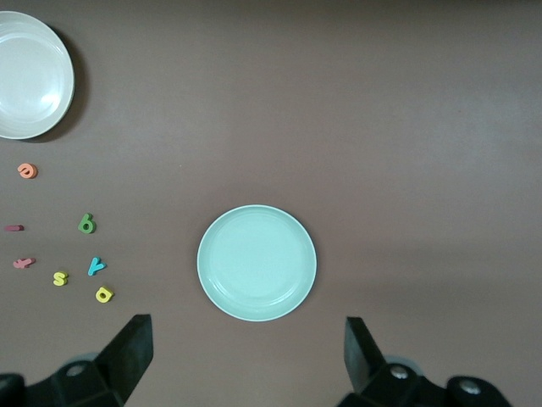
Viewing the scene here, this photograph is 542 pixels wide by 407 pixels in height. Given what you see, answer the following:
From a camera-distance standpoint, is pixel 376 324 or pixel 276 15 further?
pixel 376 324

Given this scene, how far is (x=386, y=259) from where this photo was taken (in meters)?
0.56

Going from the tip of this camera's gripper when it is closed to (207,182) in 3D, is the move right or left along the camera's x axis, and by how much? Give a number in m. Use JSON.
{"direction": "left", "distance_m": 0.101}

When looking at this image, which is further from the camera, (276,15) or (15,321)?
(15,321)

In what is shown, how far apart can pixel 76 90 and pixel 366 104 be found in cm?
48.4

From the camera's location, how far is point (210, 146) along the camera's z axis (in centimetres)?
54.8

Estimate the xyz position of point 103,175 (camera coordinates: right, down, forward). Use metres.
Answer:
(-0.291, -0.050, 0.560)

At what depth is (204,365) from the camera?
589 mm

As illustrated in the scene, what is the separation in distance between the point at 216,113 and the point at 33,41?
0.32 m

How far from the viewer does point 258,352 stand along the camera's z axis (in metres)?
0.58

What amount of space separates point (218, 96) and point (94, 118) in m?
0.22

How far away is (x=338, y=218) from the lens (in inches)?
21.77

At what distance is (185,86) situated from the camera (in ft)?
1.77

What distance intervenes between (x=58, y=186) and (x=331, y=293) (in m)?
0.51

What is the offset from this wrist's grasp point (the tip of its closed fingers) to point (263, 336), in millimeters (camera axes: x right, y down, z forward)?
(-6, 173, 415)

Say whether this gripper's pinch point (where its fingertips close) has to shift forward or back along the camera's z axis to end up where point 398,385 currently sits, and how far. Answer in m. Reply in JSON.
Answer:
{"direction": "back", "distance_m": 0.066}

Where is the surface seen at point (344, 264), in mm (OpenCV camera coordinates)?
(122, 103, 560)

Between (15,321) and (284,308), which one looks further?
(15,321)

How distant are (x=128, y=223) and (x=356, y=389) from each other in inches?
20.66

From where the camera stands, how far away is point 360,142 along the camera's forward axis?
1.770 feet

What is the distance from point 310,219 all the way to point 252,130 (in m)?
0.18

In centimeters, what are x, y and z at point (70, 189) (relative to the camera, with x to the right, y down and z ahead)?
(-35.1, -2.7, 56.4)

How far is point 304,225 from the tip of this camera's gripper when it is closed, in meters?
0.40

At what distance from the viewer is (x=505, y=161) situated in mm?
534

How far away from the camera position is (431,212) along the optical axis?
1.793 ft
